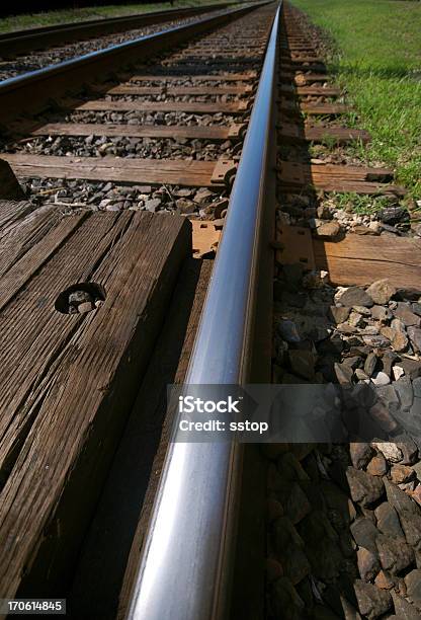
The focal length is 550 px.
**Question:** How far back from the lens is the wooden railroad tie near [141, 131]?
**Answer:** about 269 cm

